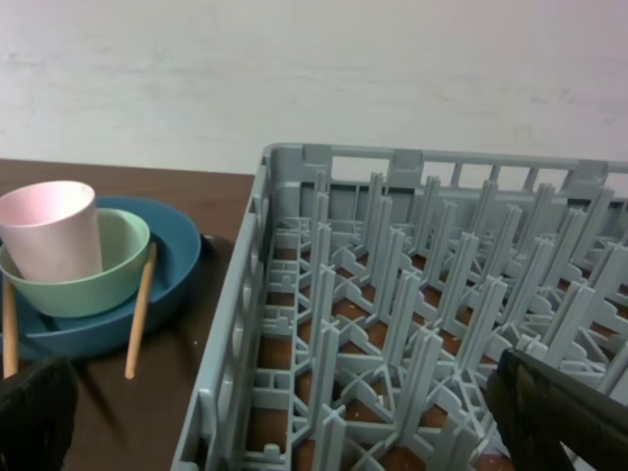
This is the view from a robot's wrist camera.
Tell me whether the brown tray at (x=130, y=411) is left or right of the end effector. Left, no doubt.
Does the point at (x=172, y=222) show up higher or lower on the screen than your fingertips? In the image, the point at (x=172, y=222) appears higher than the fingertips.
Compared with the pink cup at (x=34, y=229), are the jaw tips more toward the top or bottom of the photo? The jaw tips are closer to the bottom edge than the pink cup at (x=34, y=229).
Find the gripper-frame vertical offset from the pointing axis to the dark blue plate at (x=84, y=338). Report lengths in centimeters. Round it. Move the gripper 11 cm down.
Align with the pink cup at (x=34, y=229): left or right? I'm going with left.
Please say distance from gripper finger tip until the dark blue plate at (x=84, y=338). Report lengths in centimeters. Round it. My estimate: 23 cm.
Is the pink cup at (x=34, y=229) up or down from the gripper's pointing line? You'd move down.
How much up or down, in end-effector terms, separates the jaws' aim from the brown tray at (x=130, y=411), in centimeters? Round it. 15 cm down.
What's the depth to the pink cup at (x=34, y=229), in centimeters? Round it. Maybe 30 cm.
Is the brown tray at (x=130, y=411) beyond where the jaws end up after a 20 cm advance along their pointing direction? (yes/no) No.
